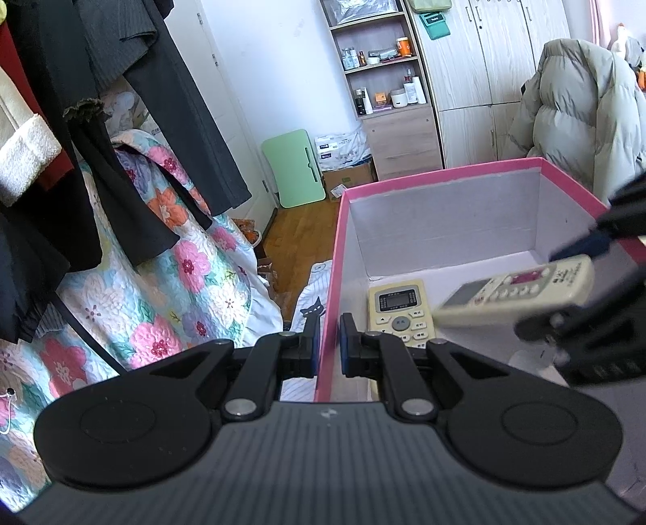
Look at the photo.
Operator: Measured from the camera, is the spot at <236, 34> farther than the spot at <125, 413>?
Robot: Yep
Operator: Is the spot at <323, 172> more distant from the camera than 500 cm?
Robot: Nope
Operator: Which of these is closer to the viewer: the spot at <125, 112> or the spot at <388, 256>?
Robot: spot at <388, 256>
